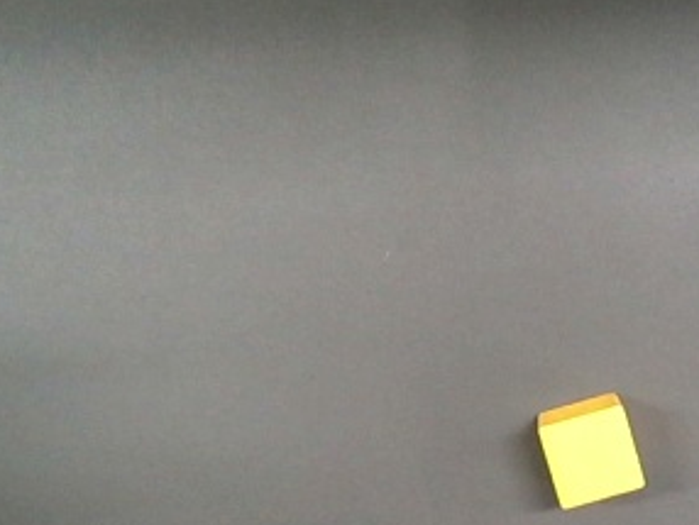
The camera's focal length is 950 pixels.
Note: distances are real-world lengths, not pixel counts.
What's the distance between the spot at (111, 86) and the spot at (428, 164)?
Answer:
About 19.8 cm, straight-line.
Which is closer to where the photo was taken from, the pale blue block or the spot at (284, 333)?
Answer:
I can't spot any pale blue block.
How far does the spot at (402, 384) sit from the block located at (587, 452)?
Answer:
Roughly 12.7 cm in a straight line.
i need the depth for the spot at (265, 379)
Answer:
Roughly 60.2 cm from the viewpoint.
